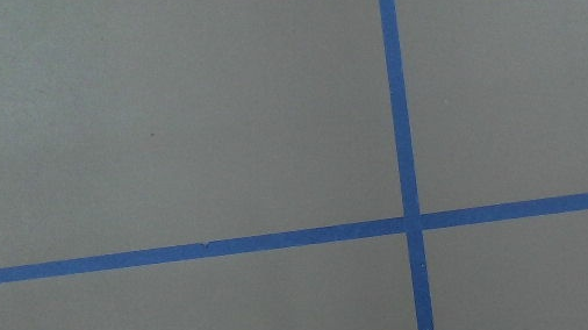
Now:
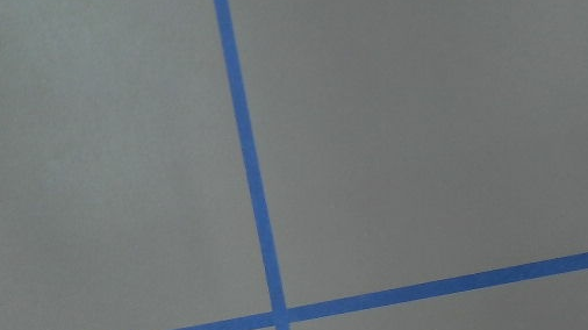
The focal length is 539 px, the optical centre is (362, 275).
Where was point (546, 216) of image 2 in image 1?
[84, 220]
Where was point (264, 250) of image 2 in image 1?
out of view
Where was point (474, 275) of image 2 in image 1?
[15, 271]
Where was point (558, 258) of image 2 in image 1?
[88, 260]
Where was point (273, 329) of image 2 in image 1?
out of view
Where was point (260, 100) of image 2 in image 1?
out of view
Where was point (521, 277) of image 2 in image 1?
[54, 275]
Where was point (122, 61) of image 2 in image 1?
out of view
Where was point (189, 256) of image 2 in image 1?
out of view
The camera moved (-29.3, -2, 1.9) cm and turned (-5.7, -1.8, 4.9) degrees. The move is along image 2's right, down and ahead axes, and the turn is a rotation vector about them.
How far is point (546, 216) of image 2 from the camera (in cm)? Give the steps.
Same point in image 1: (84, 220)
Lens distortion: small
Corrected for the turn = (84, 220) rotated by (5.7, 1.8, -4.9) degrees = (96, 190)
Disparity in x = 96 - 546 = -450 px
Pixels from centre = 96 - 362 = -266 px
Depth = (focal length * move right - pixels from centre * move ahead) / disparity = (539 * (-29.3) - (-266) * 1.9) / (-450) = (-15792.7 - (-505.4)) / (-450) = -15287.3 / (-450) = 34.0 cm
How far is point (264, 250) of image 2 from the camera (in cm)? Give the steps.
Same point in image 1: out of view, so can't triangulate
Depth by eye: about 36.6 cm
